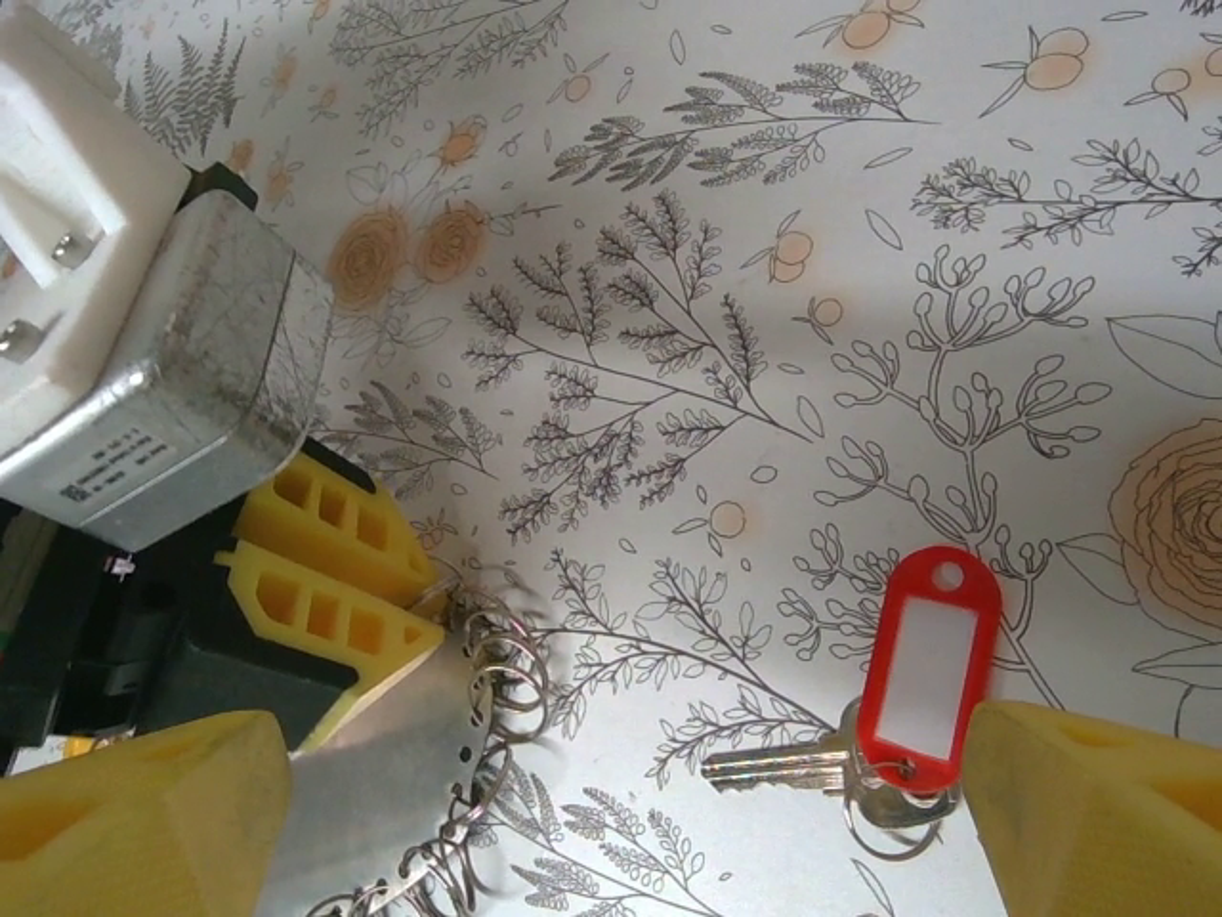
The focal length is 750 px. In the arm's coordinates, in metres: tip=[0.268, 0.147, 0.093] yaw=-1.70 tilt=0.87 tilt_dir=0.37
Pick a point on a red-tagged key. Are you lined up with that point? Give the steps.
Red-tagged key: at (927, 669)
Going straight down, the gripper lands at: (812, 714)
Gap right in the image ≈ 0.024 m
Gap up in the image ≈ 0.008 m
Image right, in the arm's axes = (cos(yaw), sin(yaw)) = (cos(-1.70), sin(-1.70)) = (-0.129, -0.992)
Image up, in the arm's axes = (-sin(yaw), cos(yaw)) = (0.992, -0.129)
Move = gap right * image right + gap up * image up = 0.024 * (-0.129, -0.992) + 0.008 * (0.992, -0.129) = (0.005, -0.025) m
New position = tip + move = (0.268, 0.147) + (0.005, -0.025) = (0.273, 0.122) m
Distance to move = sqrt(0.005^2 + (-0.025)^2) = 0.025 m
Lined up (within 0.02 m)? 0.025 >= 0.02, so no
